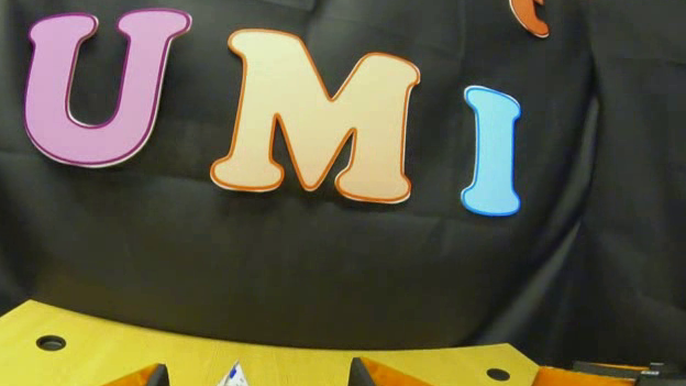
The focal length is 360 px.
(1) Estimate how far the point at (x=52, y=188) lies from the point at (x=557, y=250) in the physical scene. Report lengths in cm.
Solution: 114.4
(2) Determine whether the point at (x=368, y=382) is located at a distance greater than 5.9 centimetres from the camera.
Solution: Yes
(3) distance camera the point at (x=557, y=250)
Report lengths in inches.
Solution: 31.9
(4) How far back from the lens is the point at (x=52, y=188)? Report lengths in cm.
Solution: 44.1
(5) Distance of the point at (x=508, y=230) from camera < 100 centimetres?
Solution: Yes
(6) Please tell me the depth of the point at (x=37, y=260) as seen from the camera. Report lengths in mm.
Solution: 449
